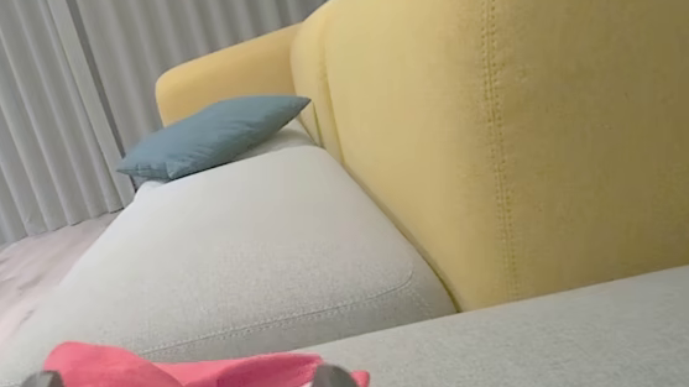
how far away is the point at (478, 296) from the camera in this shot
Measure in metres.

0.654

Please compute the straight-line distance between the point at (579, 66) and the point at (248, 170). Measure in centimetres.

96.9

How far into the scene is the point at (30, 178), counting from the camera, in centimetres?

361.7

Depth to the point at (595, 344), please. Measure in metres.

0.380

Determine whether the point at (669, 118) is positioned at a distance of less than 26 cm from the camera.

No.

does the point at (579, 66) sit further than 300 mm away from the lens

Yes.

